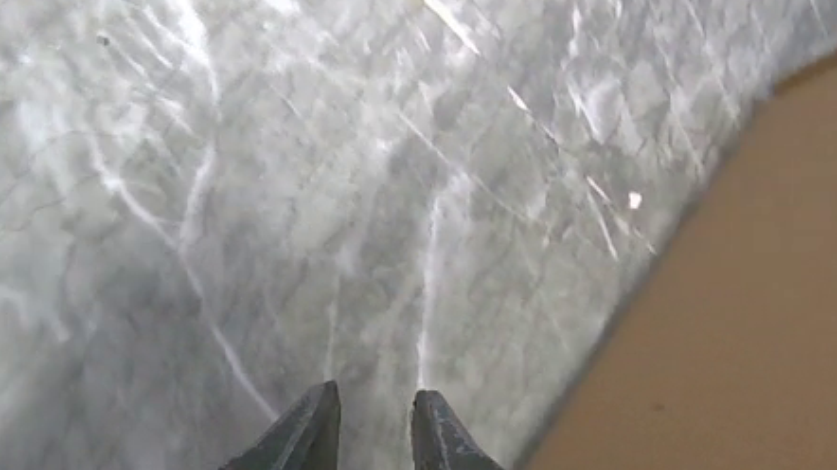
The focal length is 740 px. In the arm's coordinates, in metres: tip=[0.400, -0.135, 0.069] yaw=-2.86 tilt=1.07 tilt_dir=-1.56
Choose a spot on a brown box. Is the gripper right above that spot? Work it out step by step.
Brown box: at (800, 383)
Going straight down, the gripper lands at: (293, 407)
Gap right in the picture ≈ 0.098 m
Gap up in the picture ≈ 0.006 m
Picture right, in the arm's axes = (cos(yaw), sin(yaw)) = (cos(-2.86), sin(-2.86)) = (-0.961, -0.278)
Picture up, in the arm's axes = (-sin(yaw), cos(yaw)) = (0.278, -0.961)
Move = gap right × picture right + gap up × picture up = 0.098 × (-0.961, -0.278) + 0.006 × (0.278, -0.961) = (-0.093, -0.033) m
Target = tip + move = (0.400, -0.135) + (-0.093, -0.033) = (0.307, -0.168) m
Distance to move = √((-0.093)² + (-0.033)²) = 0.099 m
Lined up (within 0.02 m)? 0.099 ≥ 0.02, so no
